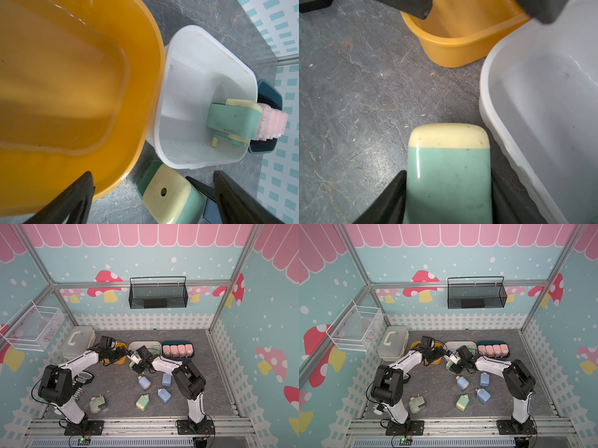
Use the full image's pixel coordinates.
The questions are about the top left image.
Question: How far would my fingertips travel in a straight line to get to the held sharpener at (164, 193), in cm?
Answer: ~9.2 cm.

